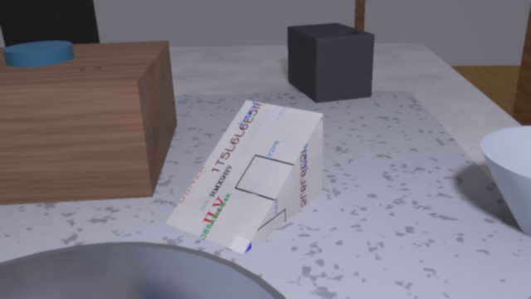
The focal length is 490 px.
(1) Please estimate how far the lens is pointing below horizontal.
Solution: 22 deg
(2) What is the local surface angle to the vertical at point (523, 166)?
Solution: 30 deg
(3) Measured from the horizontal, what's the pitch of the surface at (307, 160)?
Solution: 90 deg
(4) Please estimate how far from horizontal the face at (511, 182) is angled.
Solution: 63 deg
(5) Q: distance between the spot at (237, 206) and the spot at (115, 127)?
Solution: 0.093 m
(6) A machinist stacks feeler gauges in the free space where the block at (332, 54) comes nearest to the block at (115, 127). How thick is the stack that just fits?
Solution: 0.147 m
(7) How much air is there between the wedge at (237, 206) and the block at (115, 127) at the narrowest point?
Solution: 0.032 m
